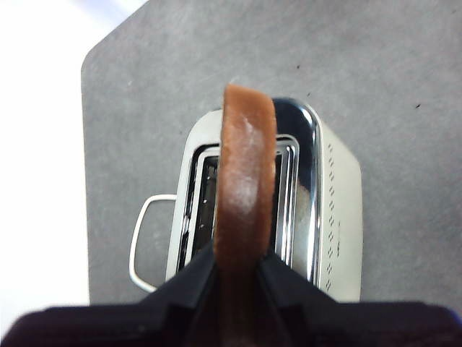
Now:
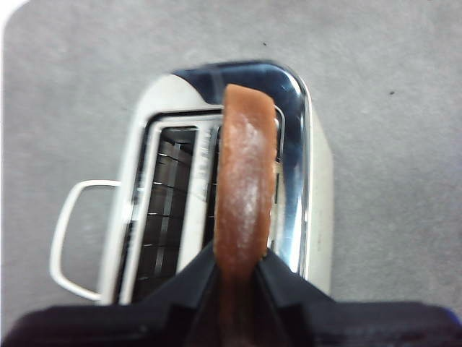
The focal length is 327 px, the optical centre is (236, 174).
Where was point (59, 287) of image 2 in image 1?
[135, 285]
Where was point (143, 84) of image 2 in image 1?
[195, 110]
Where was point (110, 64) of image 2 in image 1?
[167, 94]
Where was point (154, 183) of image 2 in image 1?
[202, 200]
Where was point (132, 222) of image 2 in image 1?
[187, 232]
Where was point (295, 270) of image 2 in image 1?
[310, 272]
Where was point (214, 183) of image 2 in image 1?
hidden
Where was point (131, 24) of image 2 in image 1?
[183, 58]
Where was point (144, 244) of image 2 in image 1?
[195, 251]
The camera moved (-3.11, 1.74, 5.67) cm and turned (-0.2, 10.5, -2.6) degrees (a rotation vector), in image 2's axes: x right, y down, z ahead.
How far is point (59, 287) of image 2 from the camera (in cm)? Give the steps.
Same point in image 1: (135, 285)
Lens distortion: small
Without the rotation = (135, 285) rotated by (0.2, -10.5, 2.6) degrees = (59, 286)
Disparity in y = 286 - 287 = -1 px, too small to triangulate
Depth ≈ 49.8 cm
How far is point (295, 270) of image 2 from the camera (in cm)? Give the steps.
Same point in image 1: (310, 272)
Lens distortion: small
Without the rotation = (310, 272) rotated by (0.2, -10.5, 2.6) degrees = (244, 270)
Disparity in x = 244 - 295 = -51 px
Pixels from centre = 244 - 236 = 8 px
Depth = (focal length * move right - pixels from centre * move ahead) / disparity = (327 * (-3.11) - 8 * 5.67) / (-51) = (-1016.97 - 45.36) / (-51) = -1062.33 / (-51) = 20.8 cm
